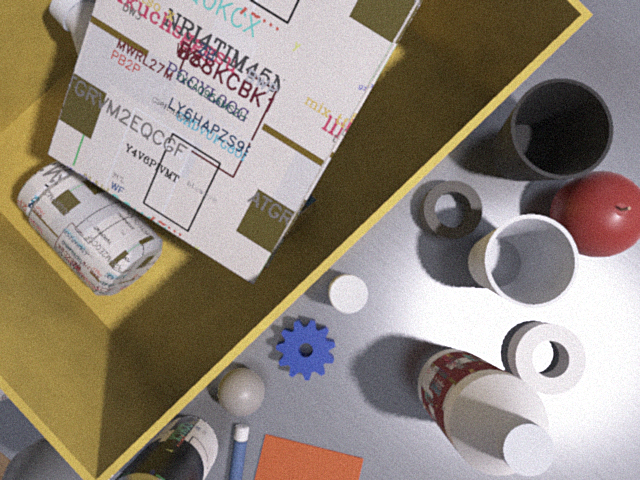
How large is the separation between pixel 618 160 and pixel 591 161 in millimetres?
98

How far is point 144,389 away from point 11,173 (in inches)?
9.20

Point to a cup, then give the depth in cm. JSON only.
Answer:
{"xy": [526, 261], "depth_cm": 45.1}

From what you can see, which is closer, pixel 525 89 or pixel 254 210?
pixel 254 210

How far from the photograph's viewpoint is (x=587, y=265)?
46.4 cm

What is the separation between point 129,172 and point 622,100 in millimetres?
438

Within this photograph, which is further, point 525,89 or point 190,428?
point 525,89

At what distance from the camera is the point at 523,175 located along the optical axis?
0.423m

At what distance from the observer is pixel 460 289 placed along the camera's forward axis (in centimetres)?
46.2

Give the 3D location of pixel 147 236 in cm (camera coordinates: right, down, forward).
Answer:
(-14.0, -0.3, 41.1)

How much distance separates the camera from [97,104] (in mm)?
323

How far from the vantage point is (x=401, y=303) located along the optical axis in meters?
0.461

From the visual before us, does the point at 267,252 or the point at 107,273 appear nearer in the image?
the point at 267,252

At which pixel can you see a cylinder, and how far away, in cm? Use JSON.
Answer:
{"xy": [347, 293], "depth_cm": 41.5}

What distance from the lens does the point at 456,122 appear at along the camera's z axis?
1.535 ft

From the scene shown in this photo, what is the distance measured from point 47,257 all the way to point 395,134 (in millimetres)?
336

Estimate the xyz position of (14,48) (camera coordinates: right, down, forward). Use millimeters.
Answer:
(-241, -151, 401)

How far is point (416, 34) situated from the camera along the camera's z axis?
0.472m

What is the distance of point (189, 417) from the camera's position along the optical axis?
44.8 cm
